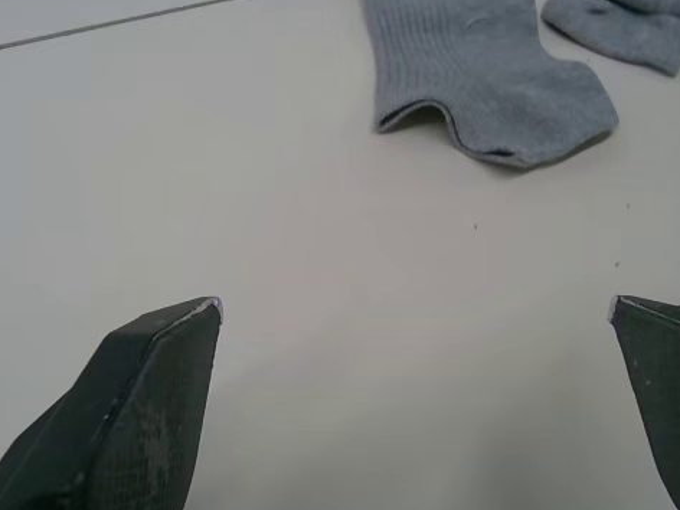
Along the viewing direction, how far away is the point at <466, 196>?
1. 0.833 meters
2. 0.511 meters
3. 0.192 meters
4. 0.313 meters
3
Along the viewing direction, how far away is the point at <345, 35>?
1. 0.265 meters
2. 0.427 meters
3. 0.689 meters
1
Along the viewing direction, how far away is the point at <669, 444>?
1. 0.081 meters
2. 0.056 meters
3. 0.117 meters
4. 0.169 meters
1
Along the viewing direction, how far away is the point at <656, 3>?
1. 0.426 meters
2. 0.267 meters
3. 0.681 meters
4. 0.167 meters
2
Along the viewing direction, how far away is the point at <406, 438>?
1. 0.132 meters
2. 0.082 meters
1
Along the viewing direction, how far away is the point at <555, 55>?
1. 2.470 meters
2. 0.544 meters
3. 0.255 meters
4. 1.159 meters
3
